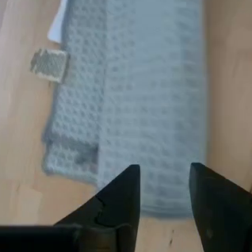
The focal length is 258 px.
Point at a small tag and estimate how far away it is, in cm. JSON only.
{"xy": [48, 64], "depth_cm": 21.7}
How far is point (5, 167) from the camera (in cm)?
22.3
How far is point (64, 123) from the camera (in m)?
0.204
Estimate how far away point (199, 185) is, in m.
0.091
